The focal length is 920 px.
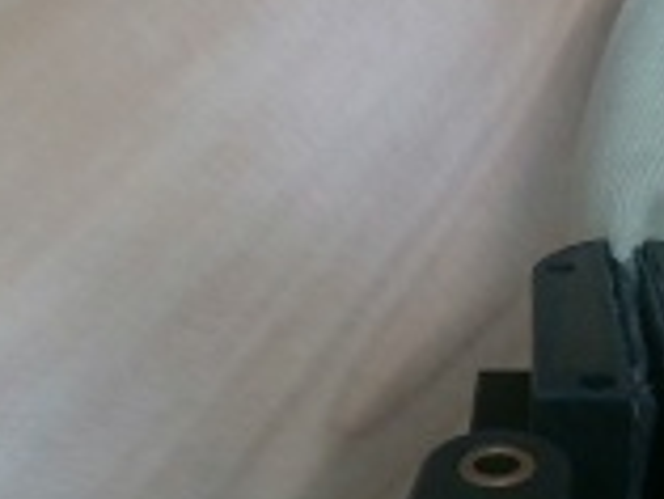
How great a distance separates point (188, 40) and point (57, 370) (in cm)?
5.4

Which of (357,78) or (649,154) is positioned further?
(357,78)

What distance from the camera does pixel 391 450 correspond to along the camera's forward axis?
12.0 cm

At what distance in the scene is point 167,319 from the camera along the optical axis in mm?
130

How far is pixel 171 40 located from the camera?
0.491 ft

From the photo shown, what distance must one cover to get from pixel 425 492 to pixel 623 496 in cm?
1.9

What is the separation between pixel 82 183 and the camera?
14.0 centimetres

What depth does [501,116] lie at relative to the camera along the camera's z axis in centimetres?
14.0

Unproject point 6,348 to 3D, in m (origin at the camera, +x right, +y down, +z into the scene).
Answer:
(-0.041, 0.013, 0.131)

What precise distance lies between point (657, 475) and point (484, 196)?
64 mm

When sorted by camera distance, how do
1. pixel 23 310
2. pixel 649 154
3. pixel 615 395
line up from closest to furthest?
pixel 615 395 → pixel 649 154 → pixel 23 310

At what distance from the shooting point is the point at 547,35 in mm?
146

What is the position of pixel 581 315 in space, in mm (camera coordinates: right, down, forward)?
(25, 6, 89)

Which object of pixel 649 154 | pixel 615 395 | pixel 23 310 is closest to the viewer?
pixel 615 395

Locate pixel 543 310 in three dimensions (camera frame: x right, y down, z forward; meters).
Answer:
(0.021, 0.006, 0.091)

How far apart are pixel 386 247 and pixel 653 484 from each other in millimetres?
62

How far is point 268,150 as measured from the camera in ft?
0.460

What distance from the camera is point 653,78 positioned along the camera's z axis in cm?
11.7

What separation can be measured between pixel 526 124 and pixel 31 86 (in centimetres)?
7.3

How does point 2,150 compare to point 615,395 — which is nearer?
point 615,395

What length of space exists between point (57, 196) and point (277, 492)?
2.08 inches

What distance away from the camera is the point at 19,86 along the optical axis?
5.82 inches
